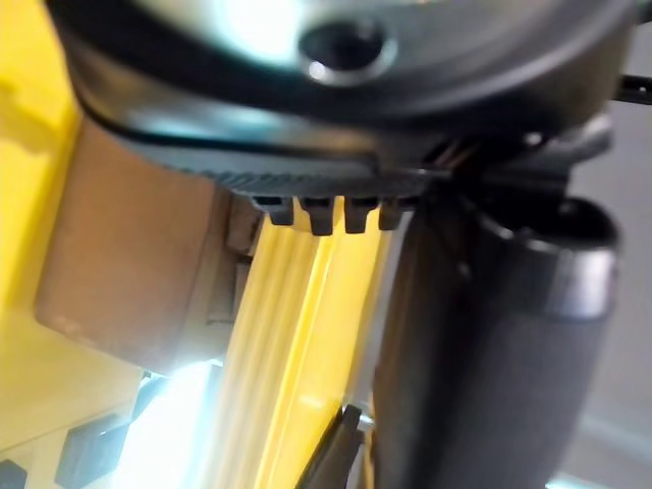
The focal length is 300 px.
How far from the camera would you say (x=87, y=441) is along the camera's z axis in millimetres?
657

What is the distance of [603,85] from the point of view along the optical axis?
4.2 cm

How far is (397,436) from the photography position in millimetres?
63

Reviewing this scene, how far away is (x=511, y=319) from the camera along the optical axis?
0.139ft

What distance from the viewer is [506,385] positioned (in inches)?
1.79

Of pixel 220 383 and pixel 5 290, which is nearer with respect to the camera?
pixel 220 383

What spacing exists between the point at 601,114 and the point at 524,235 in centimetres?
2.5

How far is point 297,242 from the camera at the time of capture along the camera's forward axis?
0.191m

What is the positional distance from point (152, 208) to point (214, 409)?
356 mm

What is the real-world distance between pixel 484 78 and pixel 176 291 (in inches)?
18.61

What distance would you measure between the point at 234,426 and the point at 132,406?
798 millimetres

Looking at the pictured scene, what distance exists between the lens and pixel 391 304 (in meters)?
0.070

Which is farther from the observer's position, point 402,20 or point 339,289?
point 339,289

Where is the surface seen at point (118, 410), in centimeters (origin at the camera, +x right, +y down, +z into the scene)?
(-54.9, 36.6, 74.7)

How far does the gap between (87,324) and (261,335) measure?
1.441 ft

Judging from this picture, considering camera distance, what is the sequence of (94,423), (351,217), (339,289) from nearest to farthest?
1. (351,217)
2. (339,289)
3. (94,423)

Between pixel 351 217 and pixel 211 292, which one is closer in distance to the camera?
pixel 351 217

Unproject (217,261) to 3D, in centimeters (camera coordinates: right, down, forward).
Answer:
(-18.9, 0.0, 46.4)

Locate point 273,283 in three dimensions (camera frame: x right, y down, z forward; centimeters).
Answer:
(-4.3, 1.4, 19.3)

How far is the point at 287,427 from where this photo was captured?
0.215 meters

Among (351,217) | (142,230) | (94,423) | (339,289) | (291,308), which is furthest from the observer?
(94,423)

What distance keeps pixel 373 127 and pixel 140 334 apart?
0.517 meters

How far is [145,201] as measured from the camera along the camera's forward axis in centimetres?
44.3
